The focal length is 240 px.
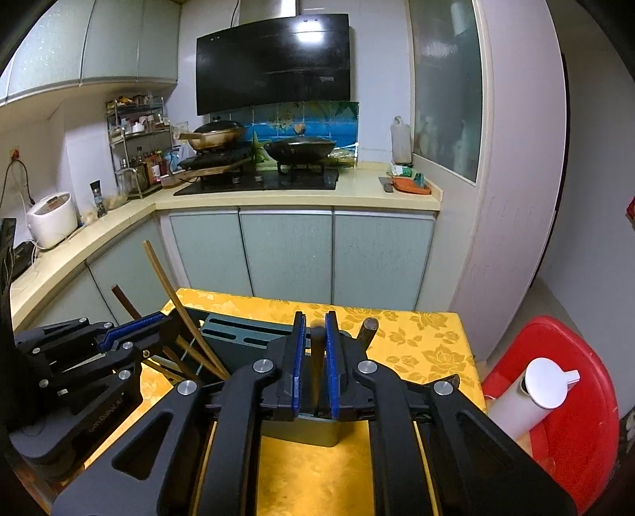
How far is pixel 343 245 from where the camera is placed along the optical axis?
917 mm

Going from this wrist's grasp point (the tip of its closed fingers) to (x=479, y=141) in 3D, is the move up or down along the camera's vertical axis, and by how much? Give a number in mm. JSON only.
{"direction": "up", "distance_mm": 338}

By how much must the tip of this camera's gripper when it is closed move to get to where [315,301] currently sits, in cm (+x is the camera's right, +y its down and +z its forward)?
(0.1, 14.6, 94.5)

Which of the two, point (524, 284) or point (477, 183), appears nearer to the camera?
point (477, 183)

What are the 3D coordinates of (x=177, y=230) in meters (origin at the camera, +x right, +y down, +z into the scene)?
(-0.621, -0.138, 0.973)

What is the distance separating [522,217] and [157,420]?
2.559 ft

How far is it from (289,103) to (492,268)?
1226 millimetres

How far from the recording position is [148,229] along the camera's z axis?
898mm

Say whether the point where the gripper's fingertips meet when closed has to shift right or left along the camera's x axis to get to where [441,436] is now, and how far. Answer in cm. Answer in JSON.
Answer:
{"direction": "right", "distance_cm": 3.1}

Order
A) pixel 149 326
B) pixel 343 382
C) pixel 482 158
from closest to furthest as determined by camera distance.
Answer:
pixel 343 382 < pixel 149 326 < pixel 482 158

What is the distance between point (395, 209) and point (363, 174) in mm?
398

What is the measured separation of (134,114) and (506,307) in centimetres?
197.9

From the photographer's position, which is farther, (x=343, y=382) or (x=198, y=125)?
(x=198, y=125)

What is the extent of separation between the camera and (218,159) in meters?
0.931

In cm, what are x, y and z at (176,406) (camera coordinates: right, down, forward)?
(-3.8, 4.0, 5.0)

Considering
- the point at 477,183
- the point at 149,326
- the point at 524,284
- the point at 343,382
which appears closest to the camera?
the point at 343,382

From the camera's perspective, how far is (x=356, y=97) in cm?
107.3

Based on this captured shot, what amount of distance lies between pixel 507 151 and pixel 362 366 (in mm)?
649

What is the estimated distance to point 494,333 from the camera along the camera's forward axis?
712 mm

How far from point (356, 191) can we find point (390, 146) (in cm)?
55.8

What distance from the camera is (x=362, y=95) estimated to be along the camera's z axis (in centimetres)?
106.3

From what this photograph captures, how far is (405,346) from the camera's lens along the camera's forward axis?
396 mm

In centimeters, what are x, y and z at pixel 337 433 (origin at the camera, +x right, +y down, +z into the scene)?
(2.5, 19.4, 22.4)

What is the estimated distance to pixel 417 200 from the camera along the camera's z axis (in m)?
0.791

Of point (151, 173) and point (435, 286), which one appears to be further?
point (151, 173)

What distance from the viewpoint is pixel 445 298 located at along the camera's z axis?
2.349ft

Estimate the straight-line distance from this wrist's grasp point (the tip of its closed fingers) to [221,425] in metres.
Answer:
0.086
